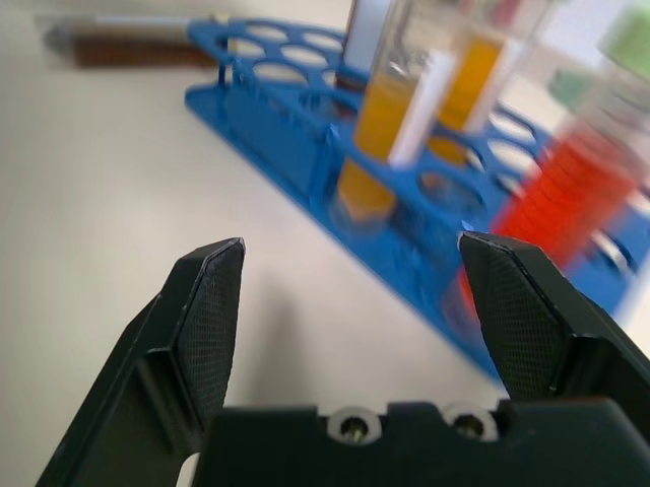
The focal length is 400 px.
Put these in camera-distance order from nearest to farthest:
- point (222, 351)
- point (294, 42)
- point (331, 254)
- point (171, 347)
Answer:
point (171, 347), point (222, 351), point (331, 254), point (294, 42)

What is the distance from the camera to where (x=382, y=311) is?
168mm

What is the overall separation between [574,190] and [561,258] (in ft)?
0.080

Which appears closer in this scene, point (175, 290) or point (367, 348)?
point (175, 290)

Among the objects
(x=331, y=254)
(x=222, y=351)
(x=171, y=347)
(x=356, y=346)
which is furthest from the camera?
(x=331, y=254)

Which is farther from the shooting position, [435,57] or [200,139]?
[200,139]

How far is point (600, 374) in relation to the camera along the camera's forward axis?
6.1 cm

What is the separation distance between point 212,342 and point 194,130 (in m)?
0.178

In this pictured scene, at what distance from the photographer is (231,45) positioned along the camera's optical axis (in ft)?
0.724

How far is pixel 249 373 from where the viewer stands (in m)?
0.132

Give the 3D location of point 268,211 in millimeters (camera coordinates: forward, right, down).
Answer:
(194, -26, -15)

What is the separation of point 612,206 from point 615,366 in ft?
0.233

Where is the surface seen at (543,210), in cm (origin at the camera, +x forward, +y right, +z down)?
(12.2, 6.7, -1.0)

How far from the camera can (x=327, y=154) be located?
0.174 metres

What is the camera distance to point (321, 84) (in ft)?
0.668

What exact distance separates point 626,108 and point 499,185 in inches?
3.24

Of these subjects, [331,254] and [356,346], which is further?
[331,254]

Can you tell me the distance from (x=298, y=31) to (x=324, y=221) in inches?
5.48

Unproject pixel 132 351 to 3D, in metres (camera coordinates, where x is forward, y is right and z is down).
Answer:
(0.060, -0.029, 0.016)

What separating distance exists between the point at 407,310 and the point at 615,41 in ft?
0.372

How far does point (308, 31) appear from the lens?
257mm

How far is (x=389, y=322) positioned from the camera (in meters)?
0.165

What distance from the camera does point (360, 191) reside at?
173 millimetres
